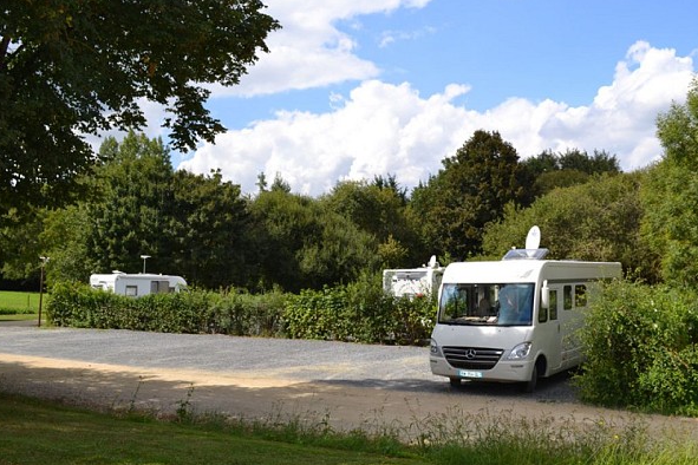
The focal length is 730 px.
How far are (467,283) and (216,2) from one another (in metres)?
6.93

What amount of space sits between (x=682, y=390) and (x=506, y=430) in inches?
182

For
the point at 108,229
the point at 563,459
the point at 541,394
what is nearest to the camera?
the point at 563,459

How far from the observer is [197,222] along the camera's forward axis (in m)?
45.0

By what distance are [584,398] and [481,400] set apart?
1.71 m

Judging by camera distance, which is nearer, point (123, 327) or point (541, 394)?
point (541, 394)

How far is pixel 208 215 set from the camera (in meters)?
45.5

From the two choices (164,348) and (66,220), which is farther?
(66,220)

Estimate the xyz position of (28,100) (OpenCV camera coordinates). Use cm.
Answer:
(-450, -185, 1049)

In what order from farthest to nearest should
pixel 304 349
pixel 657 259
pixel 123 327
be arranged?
pixel 657 259 > pixel 123 327 > pixel 304 349

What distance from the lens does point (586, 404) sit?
1211cm

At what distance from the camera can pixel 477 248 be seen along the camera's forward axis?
49.4 meters

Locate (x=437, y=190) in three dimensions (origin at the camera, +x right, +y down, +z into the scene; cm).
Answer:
(702, -332, 5776)

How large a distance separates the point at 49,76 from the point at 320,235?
1624 inches

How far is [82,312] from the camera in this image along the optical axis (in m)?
31.0

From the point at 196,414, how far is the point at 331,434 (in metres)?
2.82

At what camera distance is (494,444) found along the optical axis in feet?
24.9

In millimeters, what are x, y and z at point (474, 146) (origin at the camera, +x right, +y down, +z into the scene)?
(8714, -5953, 50674)

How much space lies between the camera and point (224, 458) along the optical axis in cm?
638

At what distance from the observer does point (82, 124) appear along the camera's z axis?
12.5m

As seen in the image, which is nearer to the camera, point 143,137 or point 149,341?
point 149,341

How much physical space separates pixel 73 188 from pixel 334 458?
8.70 m

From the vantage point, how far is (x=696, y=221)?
23.4 meters
